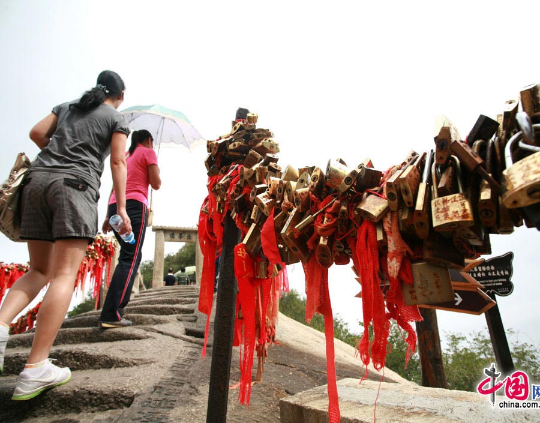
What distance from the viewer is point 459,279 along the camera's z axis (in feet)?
8.82

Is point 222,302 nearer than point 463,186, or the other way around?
point 463,186

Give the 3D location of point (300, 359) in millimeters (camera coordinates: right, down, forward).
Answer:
(321, 1532, 3539)

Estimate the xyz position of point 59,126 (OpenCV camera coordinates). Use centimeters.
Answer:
(-146, -59, 235)

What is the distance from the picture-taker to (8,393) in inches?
82.6

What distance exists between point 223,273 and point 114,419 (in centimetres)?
101

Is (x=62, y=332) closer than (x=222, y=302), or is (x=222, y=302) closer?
(x=222, y=302)

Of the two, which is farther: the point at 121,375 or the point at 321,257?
the point at 121,375

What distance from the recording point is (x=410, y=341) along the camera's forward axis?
1.10 metres

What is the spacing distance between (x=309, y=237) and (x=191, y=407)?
4.73ft

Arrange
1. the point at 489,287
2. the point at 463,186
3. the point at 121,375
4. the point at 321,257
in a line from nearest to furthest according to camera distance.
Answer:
the point at 463,186, the point at 321,257, the point at 121,375, the point at 489,287

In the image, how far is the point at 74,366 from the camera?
2713 millimetres

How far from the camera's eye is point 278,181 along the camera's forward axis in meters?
1.38

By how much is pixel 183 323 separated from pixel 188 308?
0.81 metres

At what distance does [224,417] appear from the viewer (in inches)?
60.9

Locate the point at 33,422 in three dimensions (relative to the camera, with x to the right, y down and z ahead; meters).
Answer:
(-1.36, 1.21, 1.96)

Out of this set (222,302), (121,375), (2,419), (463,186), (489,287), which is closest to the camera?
(463,186)

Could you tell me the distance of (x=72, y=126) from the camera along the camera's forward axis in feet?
7.72

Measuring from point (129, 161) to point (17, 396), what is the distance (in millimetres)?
2317

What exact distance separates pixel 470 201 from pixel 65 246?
2088 millimetres

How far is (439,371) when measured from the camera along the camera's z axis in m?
3.52

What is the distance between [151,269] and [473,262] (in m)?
28.0

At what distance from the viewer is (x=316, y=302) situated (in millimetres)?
1253
